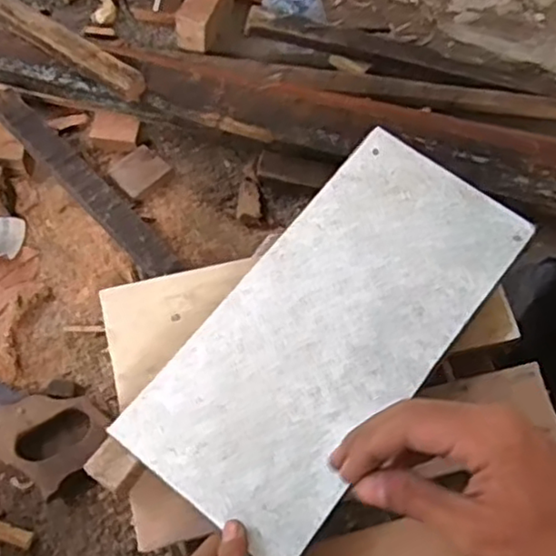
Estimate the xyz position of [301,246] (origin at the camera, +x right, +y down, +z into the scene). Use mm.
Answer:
(15, -21, 447)

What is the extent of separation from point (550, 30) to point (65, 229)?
0.681 meters

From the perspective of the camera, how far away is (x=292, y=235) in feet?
1.485

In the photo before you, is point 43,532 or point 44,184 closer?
point 43,532

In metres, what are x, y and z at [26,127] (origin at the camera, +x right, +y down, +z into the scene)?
(-0.281, -0.168, 0.745)

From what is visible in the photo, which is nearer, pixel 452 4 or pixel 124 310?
pixel 124 310

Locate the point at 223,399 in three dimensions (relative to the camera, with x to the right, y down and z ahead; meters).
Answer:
(-0.034, 0.074, 0.405)

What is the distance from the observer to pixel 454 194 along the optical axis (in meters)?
0.470

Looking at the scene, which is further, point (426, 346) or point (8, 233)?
point (8, 233)

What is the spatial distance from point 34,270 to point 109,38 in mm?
327

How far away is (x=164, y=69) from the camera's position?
2.561ft

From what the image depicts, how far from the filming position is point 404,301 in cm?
43.7

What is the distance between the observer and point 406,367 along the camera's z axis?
418mm

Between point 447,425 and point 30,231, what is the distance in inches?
23.23

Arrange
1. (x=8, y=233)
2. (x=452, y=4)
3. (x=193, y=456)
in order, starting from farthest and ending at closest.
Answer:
(x=452, y=4) > (x=8, y=233) > (x=193, y=456)

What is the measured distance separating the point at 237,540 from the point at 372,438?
0.099 m

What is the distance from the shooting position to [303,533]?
0.372m

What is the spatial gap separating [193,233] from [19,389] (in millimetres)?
252

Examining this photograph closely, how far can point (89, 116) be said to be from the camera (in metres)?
0.818

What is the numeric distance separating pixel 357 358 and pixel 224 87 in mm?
459

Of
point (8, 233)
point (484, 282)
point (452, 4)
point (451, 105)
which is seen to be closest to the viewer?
point (484, 282)

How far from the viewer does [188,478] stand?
383mm

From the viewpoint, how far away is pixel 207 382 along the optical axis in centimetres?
40.9
